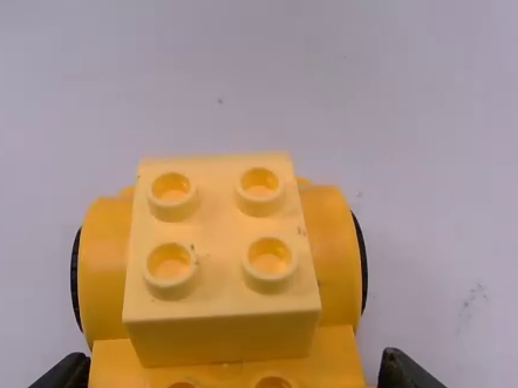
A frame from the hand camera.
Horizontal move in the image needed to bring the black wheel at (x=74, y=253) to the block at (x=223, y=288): right.
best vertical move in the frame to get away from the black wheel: down
